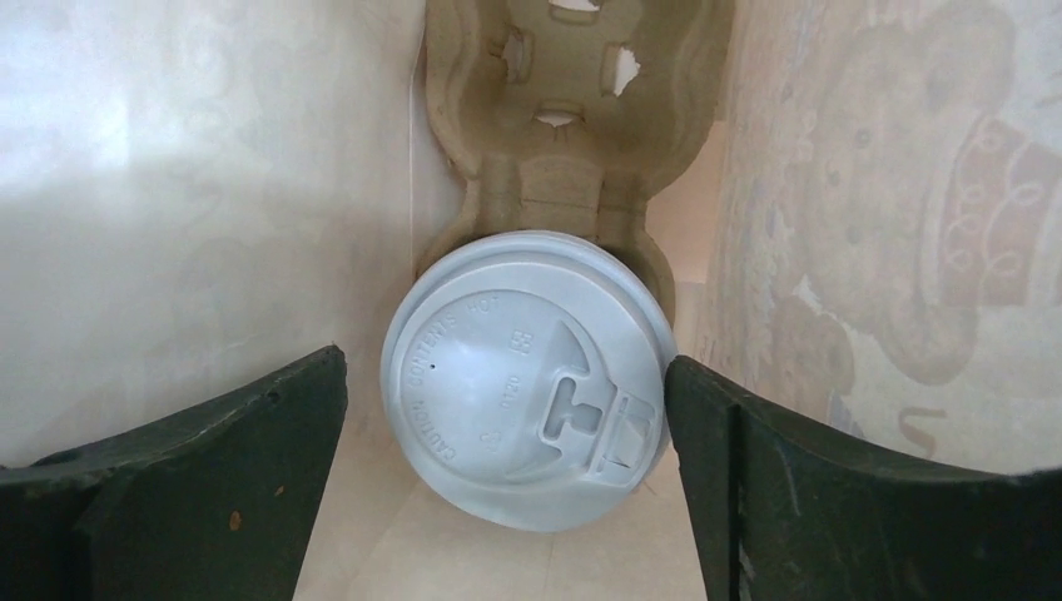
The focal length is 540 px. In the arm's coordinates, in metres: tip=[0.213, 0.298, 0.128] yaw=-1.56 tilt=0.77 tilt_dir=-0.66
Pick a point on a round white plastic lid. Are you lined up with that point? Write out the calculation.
Round white plastic lid: at (529, 347)
Where the gripper would land, going straight down: (504, 362)
Offset right in the picture: about 0.004 m
Offset up in the picture: about 0.006 m
Picture right, in the arm's axes = (cos(yaw), sin(yaw)) = (cos(-1.56), sin(-1.56)) = (0.011, -1.000)
Picture up, in the arm's axes = (-sin(yaw), cos(yaw)) = (1.000, 0.011)
Move = offset right * picture right + offset up * picture up = 0.004 * (0.011, -1.000) + 0.006 * (1.000, 0.011) = (0.006, -0.004) m
Goal = tip + move = (0.213, 0.298) + (0.006, -0.004) = (0.219, 0.294) m
Length of the move = sqrt(0.006^2 + (-0.004)^2) = 0.007 m
Lined up (within 0.02 m)? 0.007 < 0.02, so yes
